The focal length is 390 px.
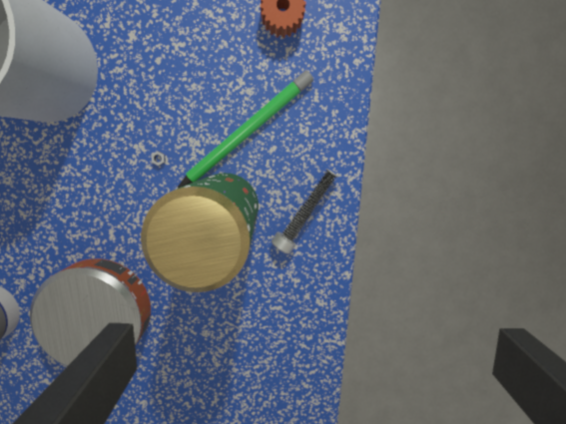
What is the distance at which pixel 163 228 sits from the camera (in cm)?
18.3

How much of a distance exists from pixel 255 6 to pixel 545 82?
4.068 ft

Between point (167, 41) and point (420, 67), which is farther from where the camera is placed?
point (420, 67)

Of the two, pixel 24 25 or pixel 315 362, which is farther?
pixel 315 362

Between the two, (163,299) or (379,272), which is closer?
(163,299)

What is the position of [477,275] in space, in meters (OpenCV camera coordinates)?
(0.644, 0.212, 1.283)

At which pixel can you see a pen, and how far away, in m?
[248,128], 0.298 m

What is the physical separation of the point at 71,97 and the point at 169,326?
0.197 m

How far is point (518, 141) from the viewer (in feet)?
4.001

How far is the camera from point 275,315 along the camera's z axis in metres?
0.332

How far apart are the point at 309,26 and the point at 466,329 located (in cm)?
129.8

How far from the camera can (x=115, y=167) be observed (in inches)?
12.18

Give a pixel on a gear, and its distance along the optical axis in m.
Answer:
(283,0), 0.279 m

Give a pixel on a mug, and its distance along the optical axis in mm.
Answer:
(34,63), 223 mm

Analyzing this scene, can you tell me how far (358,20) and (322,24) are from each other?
27 mm

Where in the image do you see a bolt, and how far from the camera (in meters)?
(302, 214), 0.305 meters

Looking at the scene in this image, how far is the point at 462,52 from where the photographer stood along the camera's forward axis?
1.175 m

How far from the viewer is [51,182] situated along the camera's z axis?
31.0 centimetres

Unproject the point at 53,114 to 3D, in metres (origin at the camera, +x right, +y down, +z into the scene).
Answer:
(-0.166, -0.071, 0.279)

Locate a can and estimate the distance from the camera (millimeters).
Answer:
[201, 232], 183 millimeters

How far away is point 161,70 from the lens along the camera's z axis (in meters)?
0.299

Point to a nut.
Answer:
(154, 158)

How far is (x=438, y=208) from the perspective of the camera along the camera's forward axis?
4.085 ft
